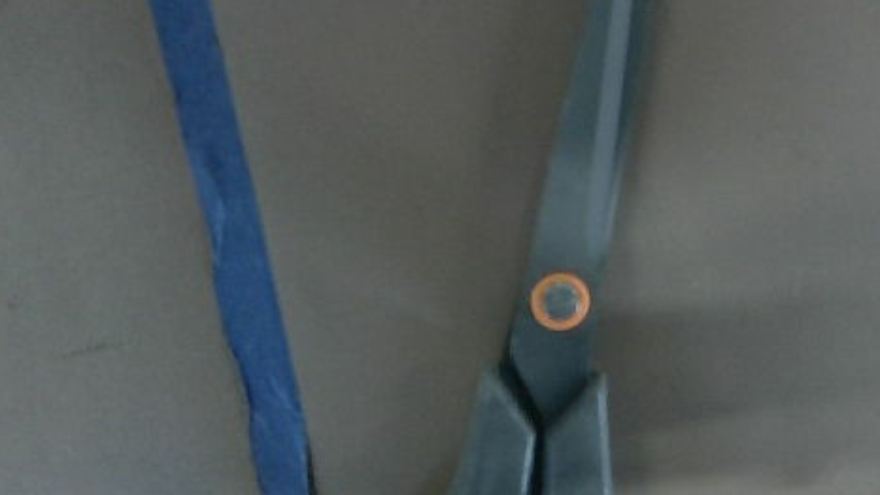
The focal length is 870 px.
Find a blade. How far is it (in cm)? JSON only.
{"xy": [575, 223], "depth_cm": 16.1}
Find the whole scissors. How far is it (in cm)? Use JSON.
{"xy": [533, 488], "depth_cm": 17.0}
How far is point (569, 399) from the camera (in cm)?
16.5
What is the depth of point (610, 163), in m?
0.160
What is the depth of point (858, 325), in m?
0.174
